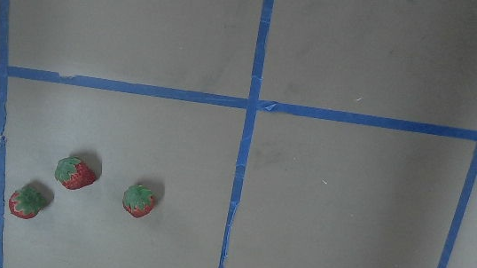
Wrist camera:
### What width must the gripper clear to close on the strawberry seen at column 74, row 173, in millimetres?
Just about 33 mm.

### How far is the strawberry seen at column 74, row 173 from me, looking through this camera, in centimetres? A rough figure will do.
Its depth is about 39 cm.

